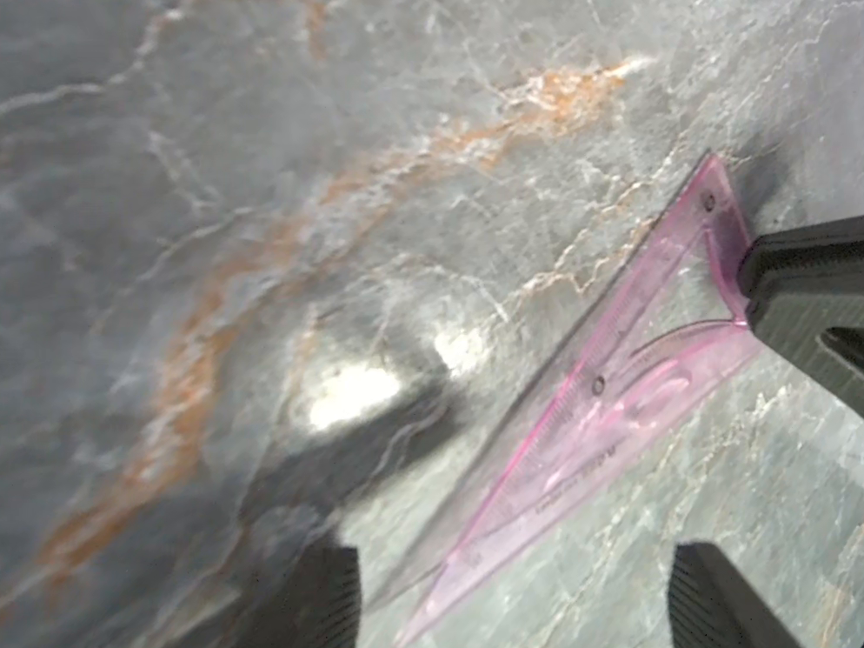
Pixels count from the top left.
[request] Which way is the pink triangle ruler, left or right of the gripper jaws?
(A) left
(B) right
[reply] (B)
[request] How far must you still advance to be level with the pink triangle ruler?
(A) 1.1 inches
(B) 1.7 inches
[reply] (B)
